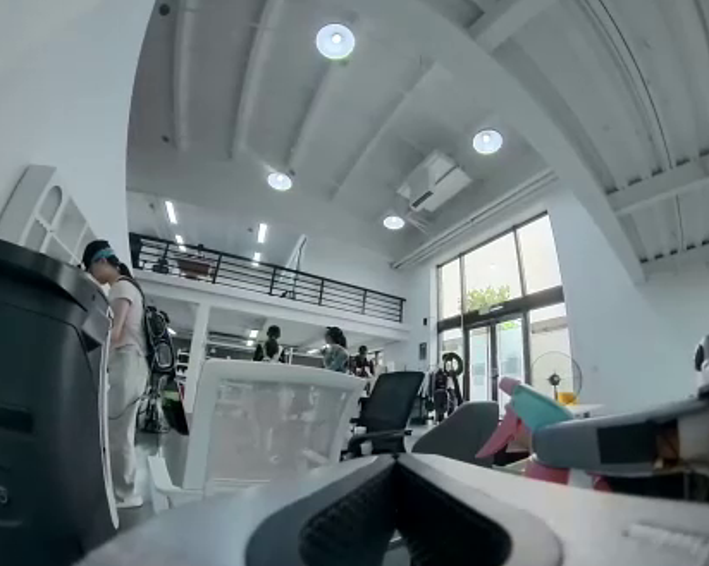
[request] Which is closer to the camera if you compare point (253,257) and point (234,123)?
[reply] point (234,123)
[request] Compare the depth of point (463,183) and point (400,331). Which is farther?
[reply] point (400,331)
[request] For point (370,283) and point (472,350), which is farther from the camera?
[reply] point (370,283)
[request] Measure how far point (370,283) and point (253,257) are from each other. Answer in metres. Leave out the unit.
[reply] 3.02
[request] How far away from the viewer does point (260,401) sit? Answer in metres. Leave out the unit.
[reply] 0.53
[request] Estimate the distance that separates point (463,183) and point (234,123). Answer in metres. Leave out the unit.
[reply] 4.78
[request] what's the real distance point (400,331) to point (472,350)
Answer in metres. Leave out the unit.
[reply] 2.05
